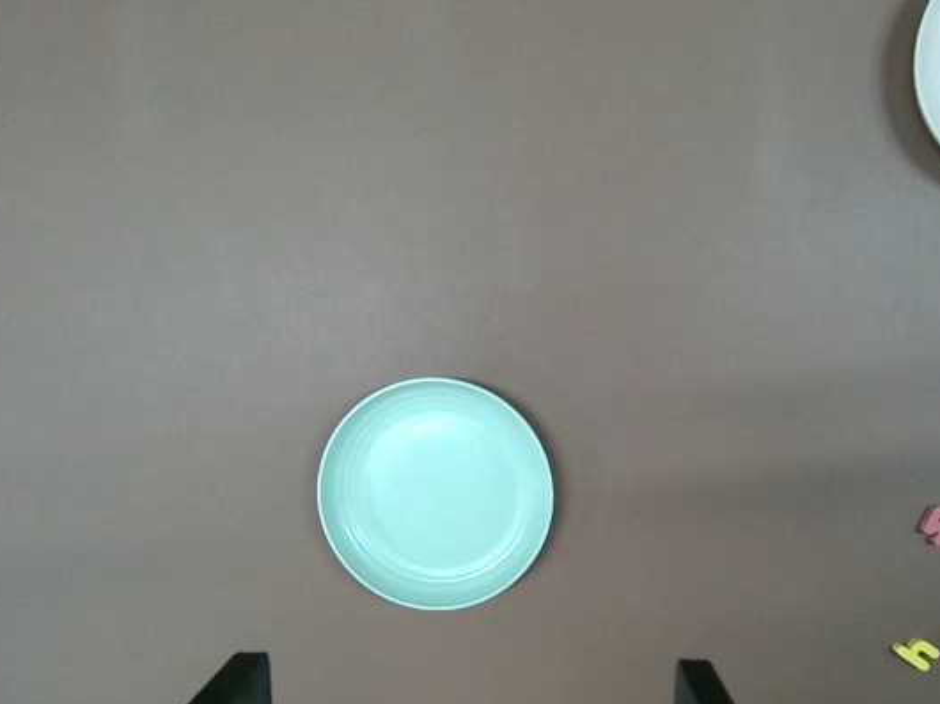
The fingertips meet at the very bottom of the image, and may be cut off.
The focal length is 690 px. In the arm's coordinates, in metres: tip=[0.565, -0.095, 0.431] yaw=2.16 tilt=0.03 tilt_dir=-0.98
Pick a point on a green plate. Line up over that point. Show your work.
Green plate: pixel (435, 477)
Where the gripper would land: (521, 461)
Offset right in the image ~ -0.076 m
Offset up in the image ~ -0.014 m
Image right, in the arm's axes = (cos(yaw), sin(yaw)) = (cos(2.16), sin(2.16)) = (-0.556, 0.831)
Image up, in the arm's axes = (-sin(yaw), cos(yaw)) = (-0.831, -0.556)
Move = offset right * image right + offset up * image up = -0.076 * (-0.556, 0.831) + (-0.014) * (-0.831, -0.556) = (0.054, -0.055) m
Target = tip + move = (0.565, -0.095) + (0.054, -0.055) = (0.619, -0.150) m
Distance to move = sqrt(0.054**2 + (-0.055)**2) = 0.077 m
Lined up before the move (within 0.02 m)? 0.077 >= 0.02, so no
